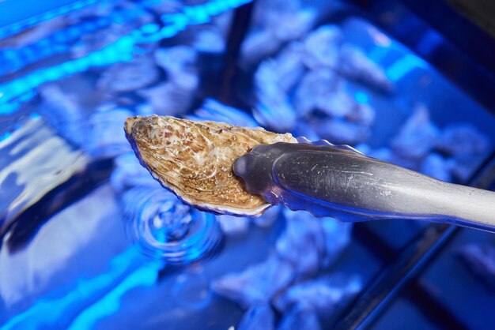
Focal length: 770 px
What is the distance between the camera and the oyster at (199, 159) in cm? Round it.
about 38 cm
Estimate the true distance between the oyster at (199, 159) and the point at (50, 158). Report lengths in cm. Round it.
about 11 cm
please estimate depth for the point at (50, 158)
Report lengths in cm. Round it.
about 44 cm
What depth would a depth sensor at the camera report for the point at (171, 268) in cm? Round it.
about 45 cm
how far is it the point at (171, 268) to the point at (57, 1)
Report lengths in cm. Round it.
about 18 cm
How far is the point at (57, 1) from me, looking through this camera in cm? Round it.
about 47 cm
So how far away from us is the point at (262, 28) in this picture in cm? Round it.
about 51 cm
